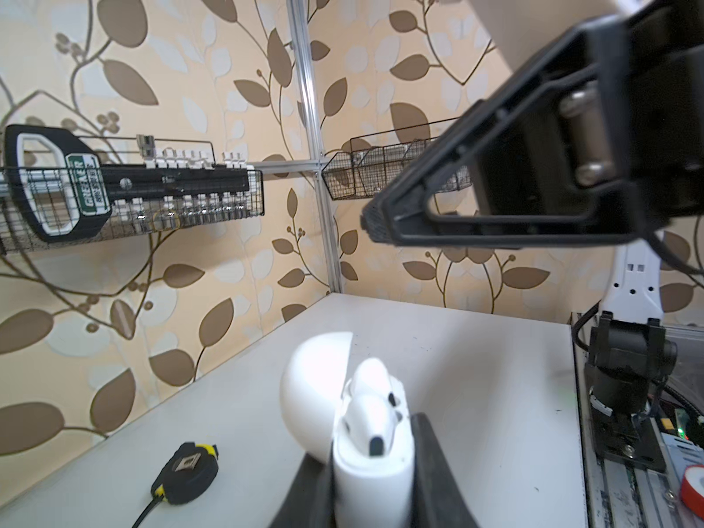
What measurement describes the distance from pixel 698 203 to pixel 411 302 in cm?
87.7

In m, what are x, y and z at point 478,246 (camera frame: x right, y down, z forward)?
(0.043, -0.006, 0.096)

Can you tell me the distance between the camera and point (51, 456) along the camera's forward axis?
1.711 ft

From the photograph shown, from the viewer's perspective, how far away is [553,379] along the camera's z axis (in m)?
0.49

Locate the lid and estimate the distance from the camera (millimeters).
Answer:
(314, 393), 71 millimeters

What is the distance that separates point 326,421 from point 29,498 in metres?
0.67

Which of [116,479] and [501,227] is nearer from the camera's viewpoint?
[501,227]

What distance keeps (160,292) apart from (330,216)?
545 millimetres

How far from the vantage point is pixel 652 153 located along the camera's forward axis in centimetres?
8.4

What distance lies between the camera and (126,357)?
59.9 centimetres

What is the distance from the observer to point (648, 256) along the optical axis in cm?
34.4

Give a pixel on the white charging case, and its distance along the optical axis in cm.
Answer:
(373,475), 6.7 cm

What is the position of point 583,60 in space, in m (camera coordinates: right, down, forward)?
(0.071, -0.058, 0.084)

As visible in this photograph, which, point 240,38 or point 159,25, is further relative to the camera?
point 240,38

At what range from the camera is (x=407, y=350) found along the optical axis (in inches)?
25.45

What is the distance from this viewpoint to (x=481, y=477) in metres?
0.36

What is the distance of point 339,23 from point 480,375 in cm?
92.5

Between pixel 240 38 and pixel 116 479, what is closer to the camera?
pixel 116 479

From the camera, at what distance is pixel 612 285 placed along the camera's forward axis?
1.203ft
